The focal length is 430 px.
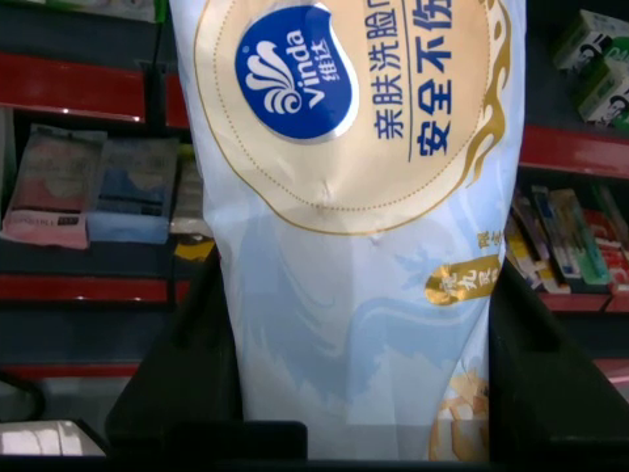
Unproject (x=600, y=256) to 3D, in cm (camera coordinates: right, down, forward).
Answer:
(60.3, 4.3, 90.6)

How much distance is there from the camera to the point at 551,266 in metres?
0.87

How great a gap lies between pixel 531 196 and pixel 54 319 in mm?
1114

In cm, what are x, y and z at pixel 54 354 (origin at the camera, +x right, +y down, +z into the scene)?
(-59.4, 27.1, 97.4)

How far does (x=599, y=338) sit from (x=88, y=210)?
1.37 meters

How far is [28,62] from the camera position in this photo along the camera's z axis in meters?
0.31

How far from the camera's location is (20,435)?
78.9 centimetres

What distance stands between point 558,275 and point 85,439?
0.97m

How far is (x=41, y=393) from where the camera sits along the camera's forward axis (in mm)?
980

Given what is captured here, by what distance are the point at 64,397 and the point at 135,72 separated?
96.0 cm

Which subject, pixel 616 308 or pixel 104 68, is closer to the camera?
pixel 104 68

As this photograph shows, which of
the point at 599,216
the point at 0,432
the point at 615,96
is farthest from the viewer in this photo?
the point at 599,216

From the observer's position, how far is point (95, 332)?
100.7cm

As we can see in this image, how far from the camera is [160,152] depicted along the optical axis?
0.74 m

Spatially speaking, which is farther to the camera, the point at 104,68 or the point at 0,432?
the point at 0,432

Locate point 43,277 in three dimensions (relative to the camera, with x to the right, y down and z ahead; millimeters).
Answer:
(-412, 63, 650)

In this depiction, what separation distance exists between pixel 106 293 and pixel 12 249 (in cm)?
14.8

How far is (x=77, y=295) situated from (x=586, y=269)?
957 mm

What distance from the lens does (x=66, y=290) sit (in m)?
0.67

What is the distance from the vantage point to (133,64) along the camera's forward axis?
0.33 metres

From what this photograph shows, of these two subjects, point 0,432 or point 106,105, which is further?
point 0,432

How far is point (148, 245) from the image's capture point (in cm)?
69.8

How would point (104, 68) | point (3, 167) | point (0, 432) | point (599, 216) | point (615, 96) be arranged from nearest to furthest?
point (104, 68)
point (615, 96)
point (3, 167)
point (0, 432)
point (599, 216)
